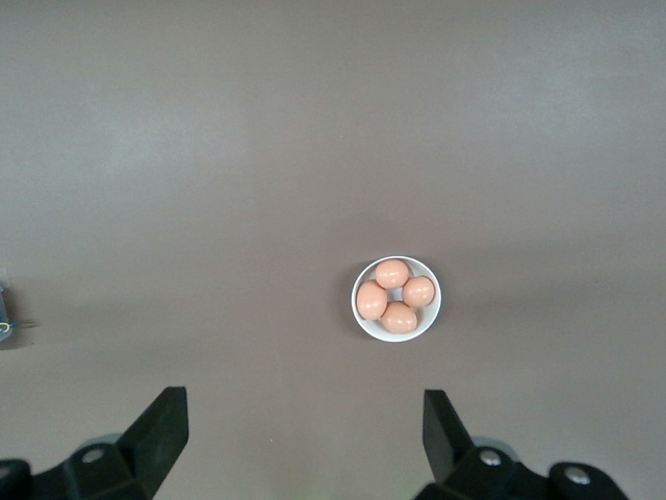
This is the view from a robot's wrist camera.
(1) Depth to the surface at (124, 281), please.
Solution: About 58.1 cm from the camera.
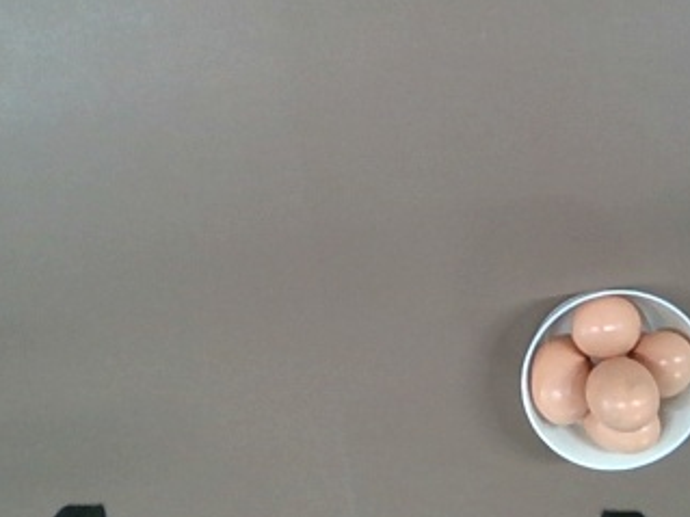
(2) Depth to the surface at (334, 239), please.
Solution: About 55.8 cm from the camera.
